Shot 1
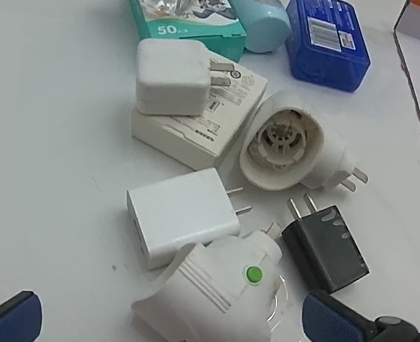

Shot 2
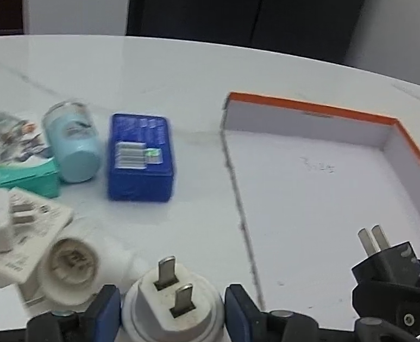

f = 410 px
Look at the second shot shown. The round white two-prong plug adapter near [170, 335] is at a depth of 125mm.
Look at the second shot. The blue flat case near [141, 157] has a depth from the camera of 351mm.
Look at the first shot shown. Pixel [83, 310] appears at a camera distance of 194mm.
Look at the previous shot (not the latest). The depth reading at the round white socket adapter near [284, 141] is 231mm.
